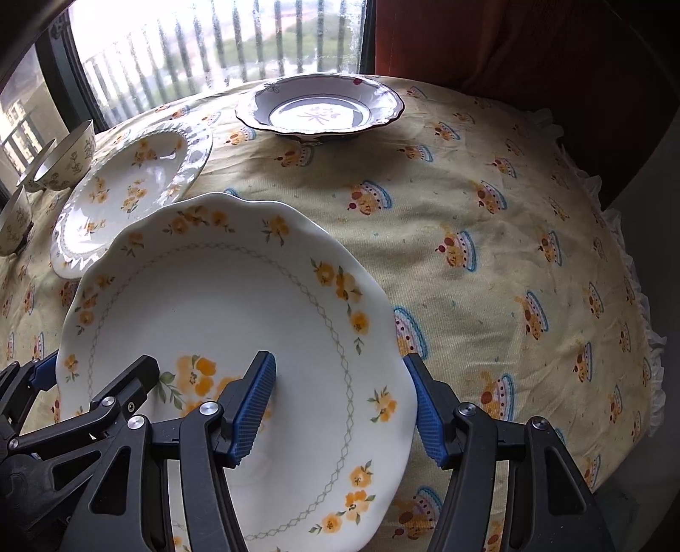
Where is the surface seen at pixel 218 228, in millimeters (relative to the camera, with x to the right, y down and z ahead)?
(-67, -35, 133)

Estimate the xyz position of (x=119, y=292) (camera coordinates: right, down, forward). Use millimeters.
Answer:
(-139, 1, 124)

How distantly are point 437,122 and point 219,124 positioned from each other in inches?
10.60

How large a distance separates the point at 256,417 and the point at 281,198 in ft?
0.53

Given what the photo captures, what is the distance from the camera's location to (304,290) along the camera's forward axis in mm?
127

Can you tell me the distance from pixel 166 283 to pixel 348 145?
0.20m

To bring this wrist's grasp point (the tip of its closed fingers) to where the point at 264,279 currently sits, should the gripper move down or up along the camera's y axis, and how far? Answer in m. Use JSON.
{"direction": "up", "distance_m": 0.043}

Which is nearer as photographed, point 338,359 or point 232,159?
point 338,359

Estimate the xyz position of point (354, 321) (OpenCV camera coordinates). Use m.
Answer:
(0.007, 0.013, 0.113)

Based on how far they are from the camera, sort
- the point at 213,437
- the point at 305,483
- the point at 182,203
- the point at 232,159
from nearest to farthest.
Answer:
the point at 213,437, the point at 305,483, the point at 182,203, the point at 232,159

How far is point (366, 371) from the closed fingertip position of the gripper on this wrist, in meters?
0.03

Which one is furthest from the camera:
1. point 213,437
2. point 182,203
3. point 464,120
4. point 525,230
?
point 464,120

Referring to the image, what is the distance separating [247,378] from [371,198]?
0.528 ft

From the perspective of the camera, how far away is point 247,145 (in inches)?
8.93

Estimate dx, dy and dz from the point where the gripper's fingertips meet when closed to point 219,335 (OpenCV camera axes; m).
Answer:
(-0.065, -0.013, 0.001)

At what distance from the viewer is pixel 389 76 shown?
0.34 meters

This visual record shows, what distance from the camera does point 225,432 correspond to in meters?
0.07

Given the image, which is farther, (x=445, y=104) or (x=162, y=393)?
(x=445, y=104)

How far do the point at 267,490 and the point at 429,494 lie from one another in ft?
0.31

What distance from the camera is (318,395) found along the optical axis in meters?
0.11

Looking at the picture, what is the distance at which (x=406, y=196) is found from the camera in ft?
0.66

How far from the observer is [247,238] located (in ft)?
0.43

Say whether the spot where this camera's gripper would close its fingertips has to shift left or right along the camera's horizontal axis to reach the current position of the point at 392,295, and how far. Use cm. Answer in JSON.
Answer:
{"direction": "right", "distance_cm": 3.4}

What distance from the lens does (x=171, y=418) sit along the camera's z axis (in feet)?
0.37

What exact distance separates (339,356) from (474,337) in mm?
98

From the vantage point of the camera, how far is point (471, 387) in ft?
0.47
